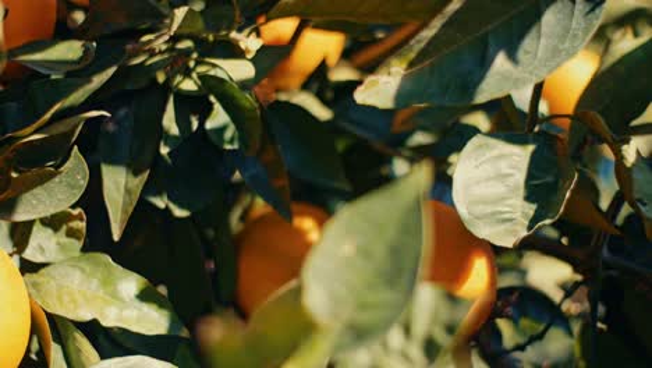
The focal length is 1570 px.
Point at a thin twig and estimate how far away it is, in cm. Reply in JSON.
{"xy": [534, 108], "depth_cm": 90.6}
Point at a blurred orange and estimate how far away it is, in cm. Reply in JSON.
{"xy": [273, 251], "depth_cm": 97.7}
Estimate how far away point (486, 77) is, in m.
0.851
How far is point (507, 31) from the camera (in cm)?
86.9
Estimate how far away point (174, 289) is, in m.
0.968
